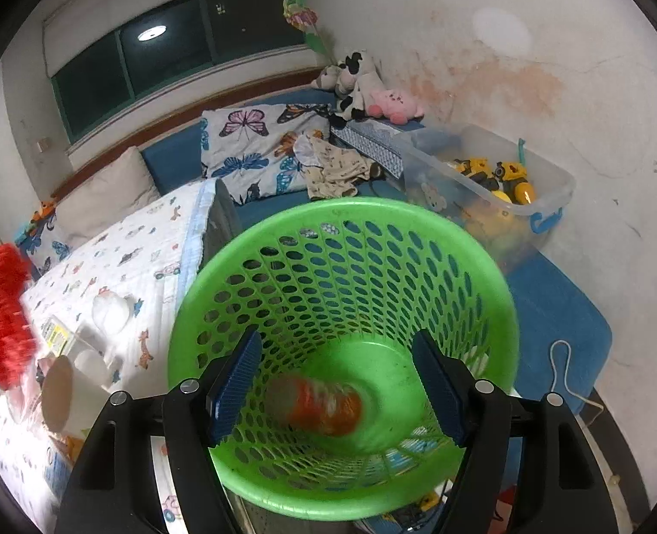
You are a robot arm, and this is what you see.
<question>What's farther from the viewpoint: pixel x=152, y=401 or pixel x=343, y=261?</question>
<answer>pixel x=343, y=261</answer>
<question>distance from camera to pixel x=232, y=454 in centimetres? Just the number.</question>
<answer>13.8</answer>
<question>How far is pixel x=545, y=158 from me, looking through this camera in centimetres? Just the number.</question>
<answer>46.9</answer>
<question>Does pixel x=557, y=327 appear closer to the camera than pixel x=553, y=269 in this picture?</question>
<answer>yep</answer>
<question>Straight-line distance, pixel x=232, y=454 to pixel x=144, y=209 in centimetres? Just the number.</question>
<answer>56.0</answer>
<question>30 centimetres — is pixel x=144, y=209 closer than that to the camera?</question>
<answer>nope</answer>
